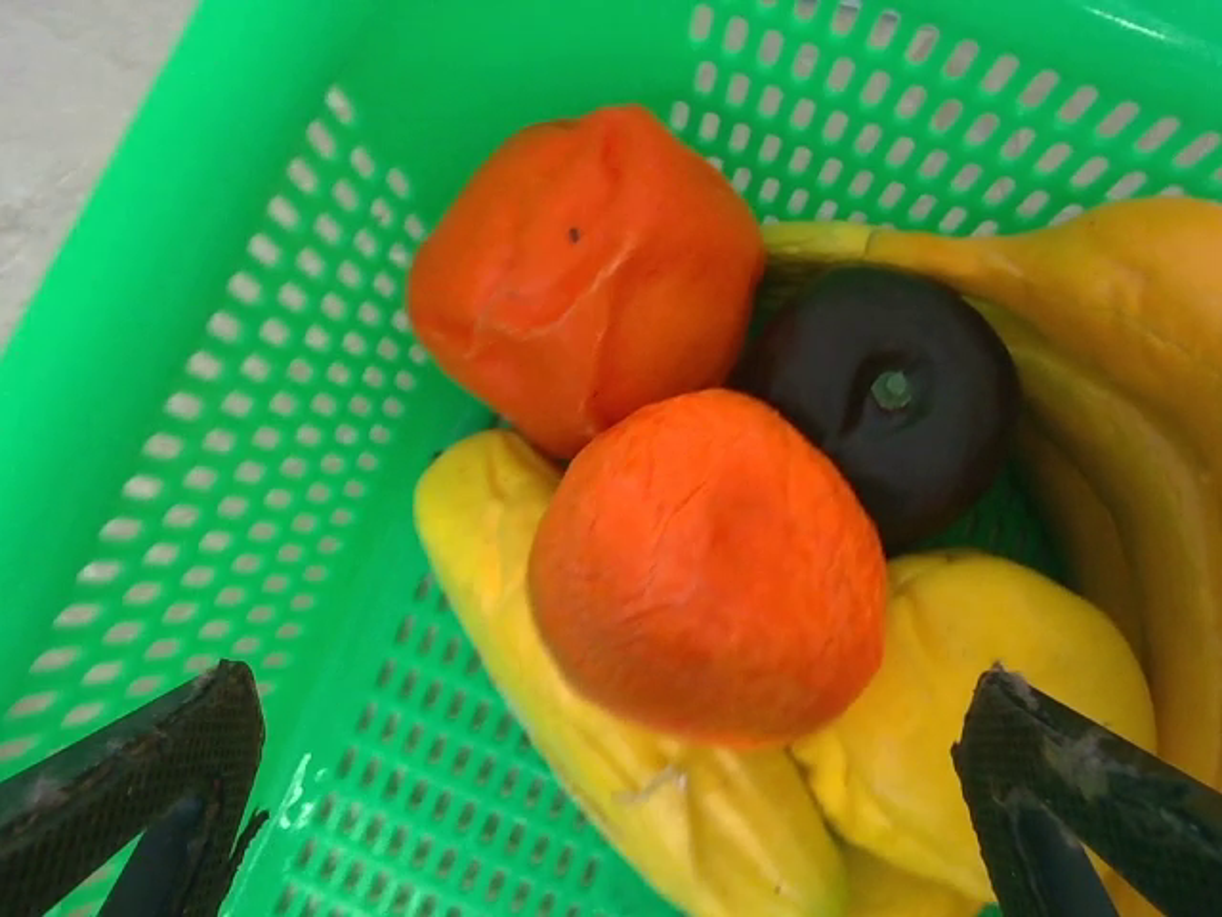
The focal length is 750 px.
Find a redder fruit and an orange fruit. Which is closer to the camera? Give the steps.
Redder fruit: at (583, 268), depth ≈ 13.4 cm
Orange fruit: at (707, 562), depth ≈ 11.3 cm
Comparison: 11.3 < 13.4
Closer to the camera: orange fruit
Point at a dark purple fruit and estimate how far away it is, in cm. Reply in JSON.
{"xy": [888, 392], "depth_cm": 14.5}
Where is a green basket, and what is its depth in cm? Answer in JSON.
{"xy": [212, 440], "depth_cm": 13.0}
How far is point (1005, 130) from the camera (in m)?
0.14
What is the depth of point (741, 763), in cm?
14.4
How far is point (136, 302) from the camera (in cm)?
11.0
